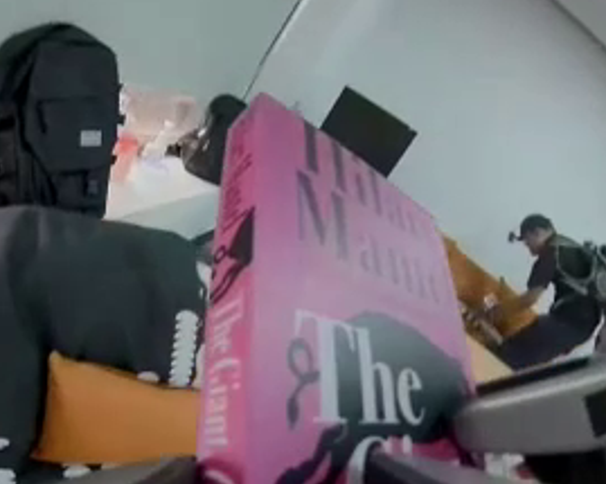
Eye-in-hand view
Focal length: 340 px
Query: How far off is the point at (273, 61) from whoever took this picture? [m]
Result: 1.620m
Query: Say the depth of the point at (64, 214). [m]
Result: 0.508m
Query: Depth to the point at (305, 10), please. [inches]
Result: 60.2in
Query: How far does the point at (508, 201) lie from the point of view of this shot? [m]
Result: 2.521m
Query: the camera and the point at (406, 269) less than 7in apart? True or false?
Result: true
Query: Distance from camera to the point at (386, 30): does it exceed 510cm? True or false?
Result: false
